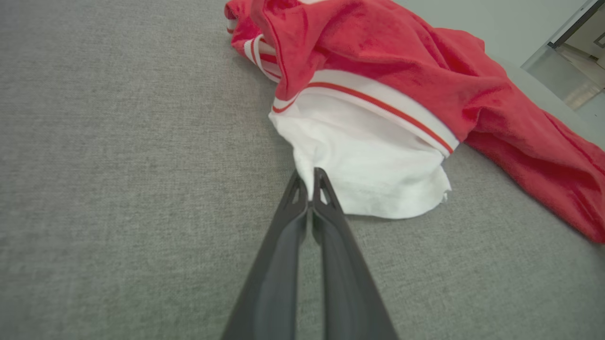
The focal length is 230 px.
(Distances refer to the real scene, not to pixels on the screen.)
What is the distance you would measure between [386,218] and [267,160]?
0.076m

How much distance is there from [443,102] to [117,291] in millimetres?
197

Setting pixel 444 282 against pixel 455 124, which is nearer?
pixel 444 282

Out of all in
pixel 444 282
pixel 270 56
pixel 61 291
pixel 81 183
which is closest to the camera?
pixel 61 291

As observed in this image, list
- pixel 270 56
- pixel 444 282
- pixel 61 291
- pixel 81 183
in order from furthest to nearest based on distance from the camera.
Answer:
pixel 270 56 > pixel 444 282 > pixel 81 183 > pixel 61 291

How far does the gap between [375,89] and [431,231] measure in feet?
0.306

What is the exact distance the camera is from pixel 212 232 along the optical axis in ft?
0.338

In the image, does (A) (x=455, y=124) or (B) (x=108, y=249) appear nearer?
(B) (x=108, y=249)

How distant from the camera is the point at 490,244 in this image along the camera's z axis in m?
0.143

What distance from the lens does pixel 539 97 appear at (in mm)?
350

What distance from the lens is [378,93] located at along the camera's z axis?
146mm

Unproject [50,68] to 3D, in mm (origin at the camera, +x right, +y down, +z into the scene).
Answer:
(-149, -56, 128)

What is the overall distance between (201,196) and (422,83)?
5.71 inches

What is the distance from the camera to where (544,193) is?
6.93 inches

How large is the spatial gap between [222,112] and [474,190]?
18.3cm

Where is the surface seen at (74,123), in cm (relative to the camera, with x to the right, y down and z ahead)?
(-11.6, -2.0, 11.3)

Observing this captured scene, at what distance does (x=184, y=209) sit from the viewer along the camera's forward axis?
10.5 centimetres

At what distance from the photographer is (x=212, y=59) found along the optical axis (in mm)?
168

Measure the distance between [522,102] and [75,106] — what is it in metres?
0.300

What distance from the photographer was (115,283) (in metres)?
0.085

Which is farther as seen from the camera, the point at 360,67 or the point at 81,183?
the point at 360,67

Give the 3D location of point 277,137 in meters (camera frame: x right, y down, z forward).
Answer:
(-0.015, -0.015, 0.141)

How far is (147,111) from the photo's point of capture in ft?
0.420
